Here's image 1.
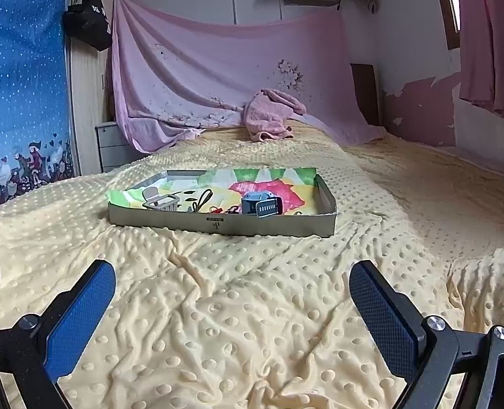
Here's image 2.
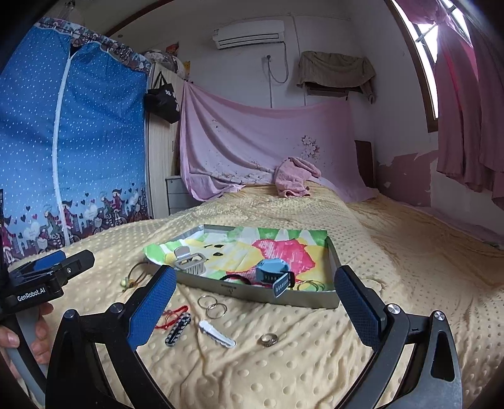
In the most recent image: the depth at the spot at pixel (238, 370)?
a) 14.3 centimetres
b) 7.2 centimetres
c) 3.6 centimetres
a
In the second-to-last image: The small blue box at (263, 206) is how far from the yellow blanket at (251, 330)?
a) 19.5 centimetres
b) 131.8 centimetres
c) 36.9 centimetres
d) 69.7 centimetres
a
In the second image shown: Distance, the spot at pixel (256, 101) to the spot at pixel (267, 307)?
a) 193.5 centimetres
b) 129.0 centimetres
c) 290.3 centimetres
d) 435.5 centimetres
a
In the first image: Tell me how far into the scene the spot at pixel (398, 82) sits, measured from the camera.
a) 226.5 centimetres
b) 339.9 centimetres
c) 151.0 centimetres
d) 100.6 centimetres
c
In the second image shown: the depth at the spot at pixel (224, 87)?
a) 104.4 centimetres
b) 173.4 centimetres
b
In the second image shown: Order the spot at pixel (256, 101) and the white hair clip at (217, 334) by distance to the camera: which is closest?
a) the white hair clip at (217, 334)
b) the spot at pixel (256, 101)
a
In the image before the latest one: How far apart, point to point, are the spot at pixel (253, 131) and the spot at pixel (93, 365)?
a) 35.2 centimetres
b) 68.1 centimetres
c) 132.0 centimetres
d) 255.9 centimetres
c
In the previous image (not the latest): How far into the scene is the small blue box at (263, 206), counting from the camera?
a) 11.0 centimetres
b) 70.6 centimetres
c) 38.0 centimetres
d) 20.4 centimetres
c
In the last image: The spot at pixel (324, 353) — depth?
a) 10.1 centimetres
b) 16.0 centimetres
b
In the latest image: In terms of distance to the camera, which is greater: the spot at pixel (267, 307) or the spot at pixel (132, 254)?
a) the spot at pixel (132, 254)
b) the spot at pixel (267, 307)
a
